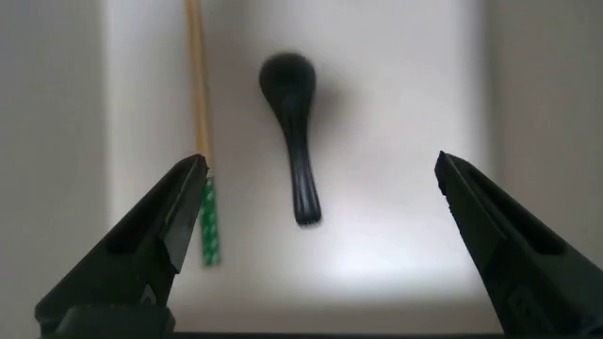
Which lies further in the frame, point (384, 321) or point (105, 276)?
point (384, 321)

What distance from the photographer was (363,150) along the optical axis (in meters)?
0.26

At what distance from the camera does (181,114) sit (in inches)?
10.21

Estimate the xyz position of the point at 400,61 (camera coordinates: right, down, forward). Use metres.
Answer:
(0.083, -0.087, 0.251)

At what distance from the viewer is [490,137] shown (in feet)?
0.83

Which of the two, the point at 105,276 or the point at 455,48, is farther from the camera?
the point at 455,48

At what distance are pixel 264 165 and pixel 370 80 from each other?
0.11 meters

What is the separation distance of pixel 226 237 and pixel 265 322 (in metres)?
0.08

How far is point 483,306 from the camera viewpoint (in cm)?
26.4

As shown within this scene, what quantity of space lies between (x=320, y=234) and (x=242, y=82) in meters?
0.14

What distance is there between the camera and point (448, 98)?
0.26 meters

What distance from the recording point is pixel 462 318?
0.27 m

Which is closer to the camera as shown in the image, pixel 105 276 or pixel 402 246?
pixel 105 276

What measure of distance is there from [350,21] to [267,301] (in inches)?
9.50

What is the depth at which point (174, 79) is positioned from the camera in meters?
0.25

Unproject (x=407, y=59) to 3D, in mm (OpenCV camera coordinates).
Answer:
(88, -89, 250)

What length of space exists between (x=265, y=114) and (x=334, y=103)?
59mm

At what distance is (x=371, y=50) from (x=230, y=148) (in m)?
0.14

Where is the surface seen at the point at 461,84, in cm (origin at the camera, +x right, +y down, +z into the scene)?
(13.3, -7.0, 25.3)

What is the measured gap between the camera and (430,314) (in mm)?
265

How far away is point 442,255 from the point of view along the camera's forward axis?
262 millimetres
